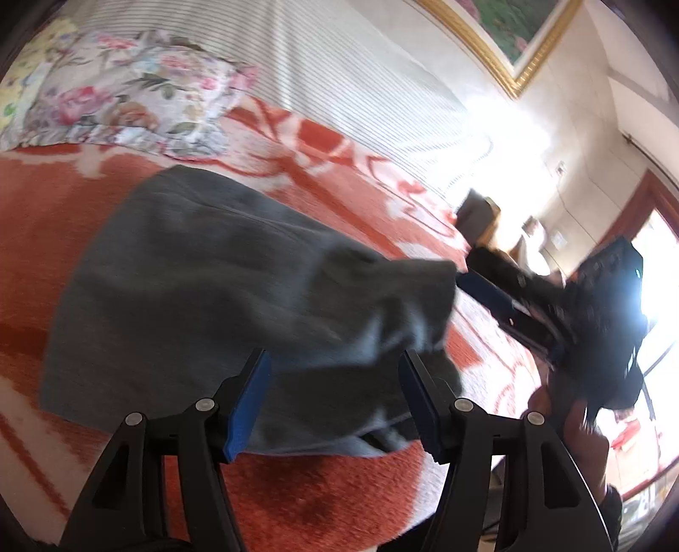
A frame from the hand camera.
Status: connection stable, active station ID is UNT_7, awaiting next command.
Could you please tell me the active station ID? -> UNT_7
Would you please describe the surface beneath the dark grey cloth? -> It is a fuzzy red and white patterned blanket.
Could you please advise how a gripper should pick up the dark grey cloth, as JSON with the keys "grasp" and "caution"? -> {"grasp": "pinch a loose edge or fold gently and lift slowly", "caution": "avoid catching the material underneath"}
What's the camera's distance to the pants at pixel column 212, row 293 (inches)? -> 6.0 in.
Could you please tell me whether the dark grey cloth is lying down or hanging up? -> Lying down
